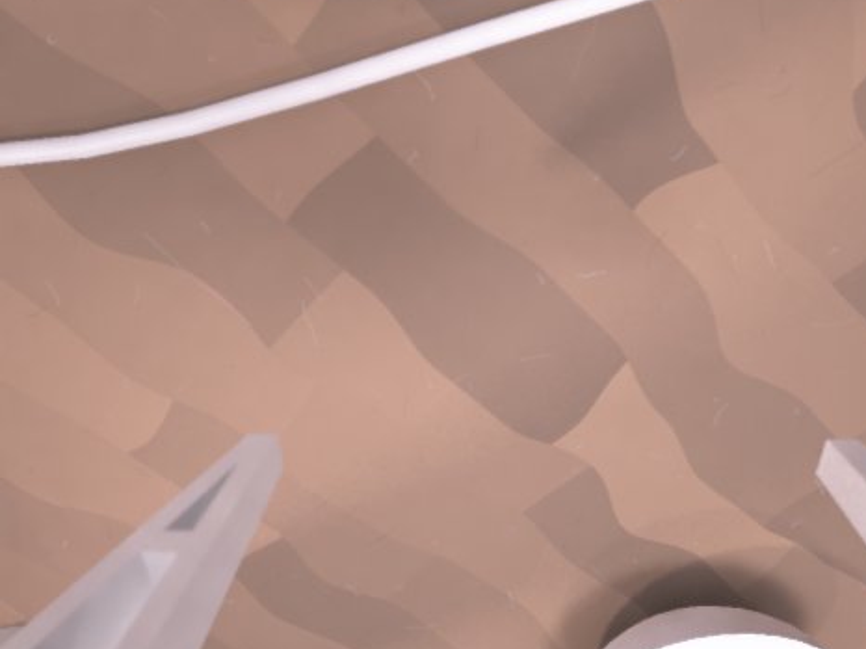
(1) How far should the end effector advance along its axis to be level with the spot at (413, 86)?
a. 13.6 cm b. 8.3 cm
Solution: b.
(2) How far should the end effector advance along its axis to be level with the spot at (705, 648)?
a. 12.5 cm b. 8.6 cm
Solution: b.
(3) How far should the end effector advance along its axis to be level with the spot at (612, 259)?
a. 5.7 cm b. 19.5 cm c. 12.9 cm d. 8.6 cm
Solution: d.
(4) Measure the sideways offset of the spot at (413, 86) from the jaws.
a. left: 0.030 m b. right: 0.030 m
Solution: a.
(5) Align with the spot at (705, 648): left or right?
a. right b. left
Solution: a.
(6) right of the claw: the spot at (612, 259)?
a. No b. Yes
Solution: b.
